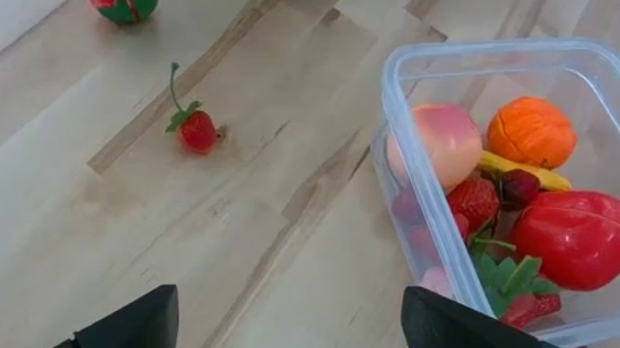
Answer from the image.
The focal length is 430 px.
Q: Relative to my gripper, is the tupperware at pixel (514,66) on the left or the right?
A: right
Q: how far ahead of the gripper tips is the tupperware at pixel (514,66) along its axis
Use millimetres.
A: 187
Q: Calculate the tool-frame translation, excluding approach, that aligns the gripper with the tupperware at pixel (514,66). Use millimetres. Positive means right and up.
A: [152, 60]
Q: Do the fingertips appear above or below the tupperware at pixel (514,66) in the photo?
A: below
